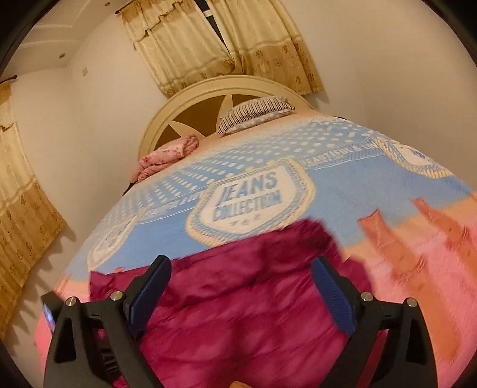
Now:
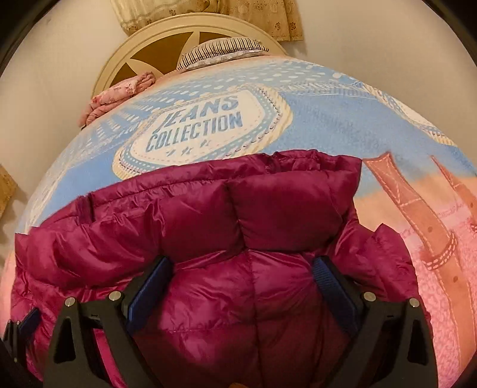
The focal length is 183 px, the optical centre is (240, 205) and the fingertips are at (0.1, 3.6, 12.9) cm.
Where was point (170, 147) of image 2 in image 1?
[233, 219]
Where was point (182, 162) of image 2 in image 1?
[243, 232]
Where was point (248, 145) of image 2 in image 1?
[286, 218]
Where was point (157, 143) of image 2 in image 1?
[221, 215]
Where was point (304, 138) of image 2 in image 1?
[321, 209]
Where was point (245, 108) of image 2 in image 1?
[282, 186]
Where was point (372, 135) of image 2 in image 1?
[368, 198]
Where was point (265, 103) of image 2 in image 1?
[296, 181]
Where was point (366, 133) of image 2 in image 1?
[364, 197]
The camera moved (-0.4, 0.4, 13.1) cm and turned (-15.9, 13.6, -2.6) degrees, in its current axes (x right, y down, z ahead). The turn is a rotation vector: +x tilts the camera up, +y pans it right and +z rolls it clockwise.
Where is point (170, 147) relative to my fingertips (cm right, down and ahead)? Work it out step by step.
In image 1: (233, 219)
Lens distortion: too large to triangulate
Depth by eye ≈ 25.2 cm
Right of the camera ≈ -10.4 cm
Down from the camera ≈ -8.7 cm
Offset = (right, down, depth) − fingertips = (-10.4, -8.7, 25.2) − (0.1, 3.6, 12.9) = (-10.5, -12.3, 12.3) cm
Would the fingertips close on that exact spot? no
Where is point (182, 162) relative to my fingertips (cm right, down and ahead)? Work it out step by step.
In image 1: (243, 232)
Lens distortion: too large to triangulate
Depth by eye ≈ 22.0 cm
Right of the camera ≈ -7.3 cm
Down from the camera ≈ -5.5 cm
Offset = (right, down, depth) − fingertips = (-7.3, -5.5, 22.0) − (0.1, 3.6, 12.9) = (-7.4, -9.1, 9.1) cm
Would the fingertips close on that exact spot? no
